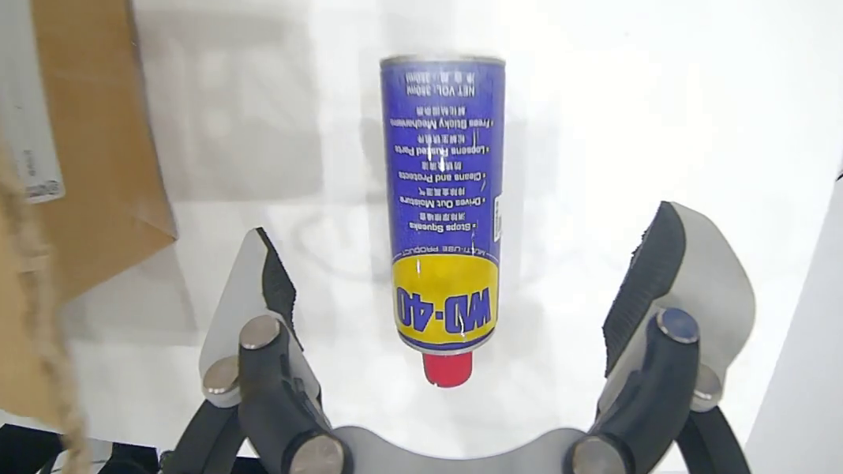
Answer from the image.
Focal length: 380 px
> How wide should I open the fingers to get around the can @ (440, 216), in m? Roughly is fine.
roughly 0.06 m
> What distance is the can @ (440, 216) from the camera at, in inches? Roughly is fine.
Around 8 in.
